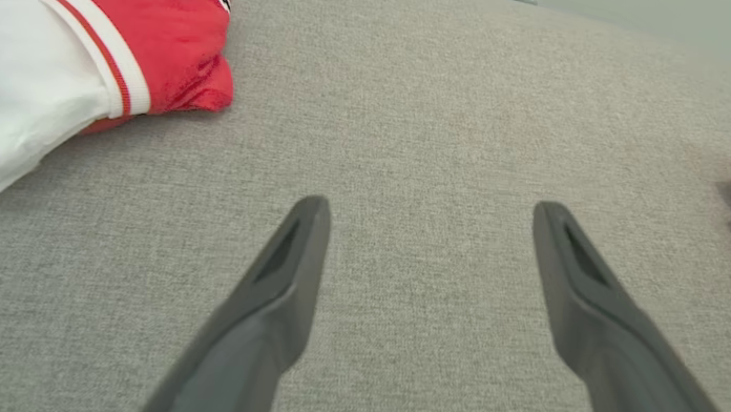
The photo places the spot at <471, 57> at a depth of 13 inches.
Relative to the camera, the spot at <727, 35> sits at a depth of 32 inches.
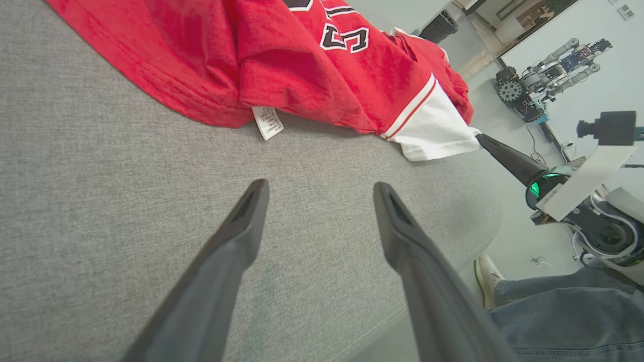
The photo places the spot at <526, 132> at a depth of 98 inches.
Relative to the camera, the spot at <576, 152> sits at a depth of 110 inches.
